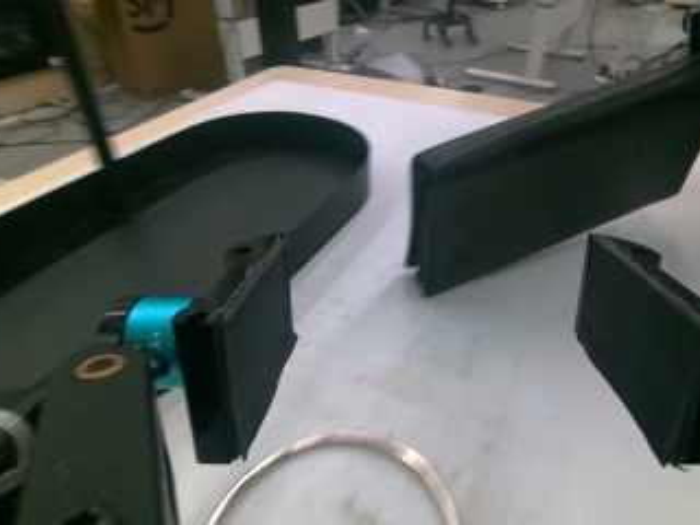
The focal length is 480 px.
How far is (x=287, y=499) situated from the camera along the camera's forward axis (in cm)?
17.6

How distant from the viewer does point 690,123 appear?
0.779 ft

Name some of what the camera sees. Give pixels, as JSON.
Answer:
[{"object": "metal key ring", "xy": [337, 471]}]

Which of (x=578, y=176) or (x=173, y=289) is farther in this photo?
(x=173, y=289)

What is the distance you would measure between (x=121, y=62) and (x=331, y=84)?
2.234m

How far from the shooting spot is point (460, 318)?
0.245 metres

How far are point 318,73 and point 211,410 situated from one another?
645 mm

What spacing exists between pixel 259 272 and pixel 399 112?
42.7cm

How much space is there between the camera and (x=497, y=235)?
0.248 metres

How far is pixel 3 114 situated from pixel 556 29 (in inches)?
108.25

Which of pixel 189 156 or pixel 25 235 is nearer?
pixel 25 235

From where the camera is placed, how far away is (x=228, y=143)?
0.403m

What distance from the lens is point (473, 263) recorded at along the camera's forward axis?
256 millimetres

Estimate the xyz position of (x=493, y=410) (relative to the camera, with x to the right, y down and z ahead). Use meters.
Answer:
(0.062, 0.064, 0.200)

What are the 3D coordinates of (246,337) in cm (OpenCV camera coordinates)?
(-1.8, 1.3, 8.4)

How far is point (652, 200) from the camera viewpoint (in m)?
0.269

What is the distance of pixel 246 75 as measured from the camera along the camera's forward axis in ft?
7.130

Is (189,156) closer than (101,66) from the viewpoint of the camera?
Yes
